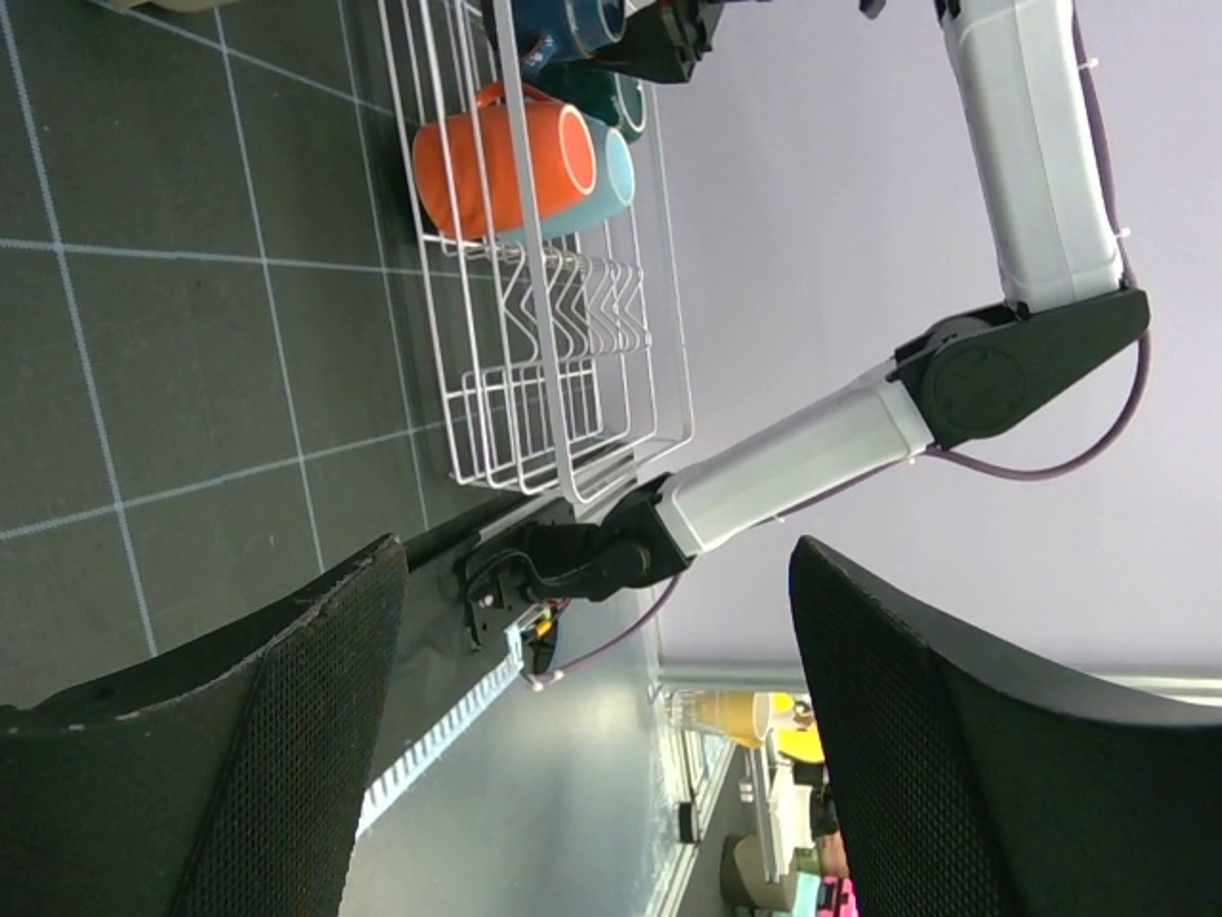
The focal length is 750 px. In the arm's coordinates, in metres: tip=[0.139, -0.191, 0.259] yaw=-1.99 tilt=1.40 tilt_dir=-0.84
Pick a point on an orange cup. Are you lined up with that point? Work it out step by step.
Orange cup: at (562, 148)
Going straight down, the gripper lands: left of the image
Gap right in the image ≈ 0.228 m
Gap up in the image ≈ 0.286 m
Image right, in the arm's axes = (cos(yaw), sin(yaw)) = (cos(-1.99), sin(-1.99)) = (-0.407, -0.913)
Image up, in the arm's axes = (-sin(yaw), cos(yaw)) = (0.913, -0.407)
Move = gap right · image right + gap up · image up = 0.228 · (-0.407, -0.913) + 0.286 · (0.913, -0.407) = (0.168, -0.325) m
Goal = tip + move = (0.139, -0.191) + (0.168, -0.325) = (0.307, -0.516) m
Length of the move = √(0.168² + (-0.325)²) = 0.366 m
Lined up (within 0.02 m)? 0.366 ≥ 0.02, so no
